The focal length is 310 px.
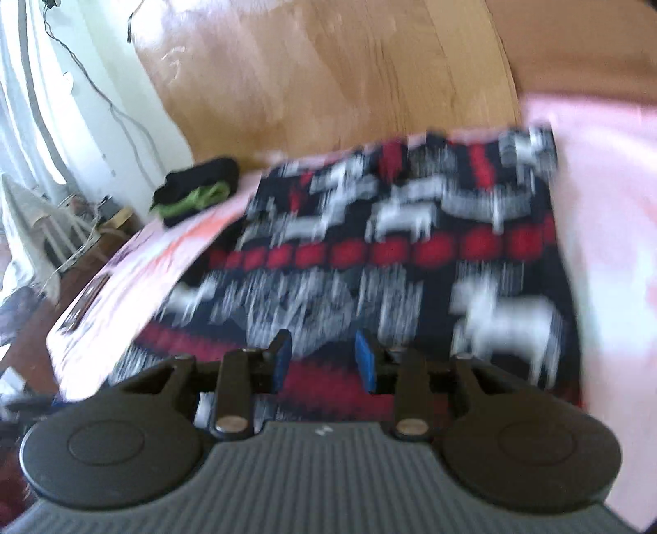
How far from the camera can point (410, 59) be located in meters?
0.288

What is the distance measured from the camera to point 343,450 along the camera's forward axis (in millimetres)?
53

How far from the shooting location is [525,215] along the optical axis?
17.8cm

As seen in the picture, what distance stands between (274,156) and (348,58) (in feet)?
0.733

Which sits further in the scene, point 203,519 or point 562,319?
point 562,319

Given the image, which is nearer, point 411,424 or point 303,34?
point 411,424

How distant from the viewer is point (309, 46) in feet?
1.047

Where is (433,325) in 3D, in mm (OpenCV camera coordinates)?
(53, 23, 156)

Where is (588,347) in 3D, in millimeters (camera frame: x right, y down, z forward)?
(119, 30, 103)

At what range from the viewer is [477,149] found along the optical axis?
10.51 inches

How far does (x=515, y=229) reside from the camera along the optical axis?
17.4cm

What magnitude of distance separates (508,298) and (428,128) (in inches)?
11.54

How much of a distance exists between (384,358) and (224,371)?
5.4 cm

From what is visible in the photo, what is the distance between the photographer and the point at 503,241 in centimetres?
17.2

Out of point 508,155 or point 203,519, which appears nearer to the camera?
point 203,519

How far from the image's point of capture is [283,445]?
5.4 centimetres

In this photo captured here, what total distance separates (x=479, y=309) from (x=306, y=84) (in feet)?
1.258
